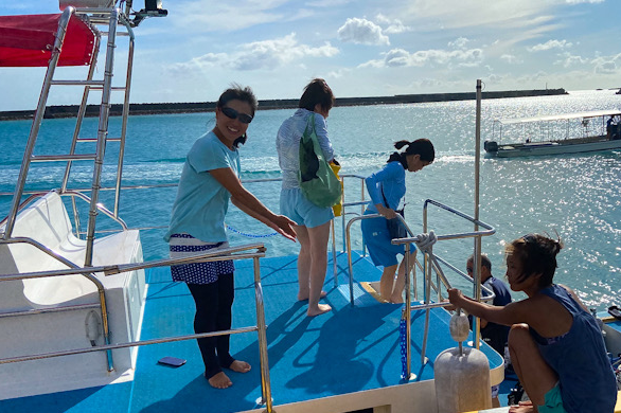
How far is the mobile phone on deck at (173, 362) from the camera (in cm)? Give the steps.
Edges: (159, 359), (184, 364)
Real span ≈ 18.0 cm
Span in pixels = √((184 − 159)² + (364 − 359)²) = 25 px
Focal length ≈ 600 px
Depth = focal length × real span ÷ span in pixels = 600 × 18.0 ÷ 25 = 432.0 cm
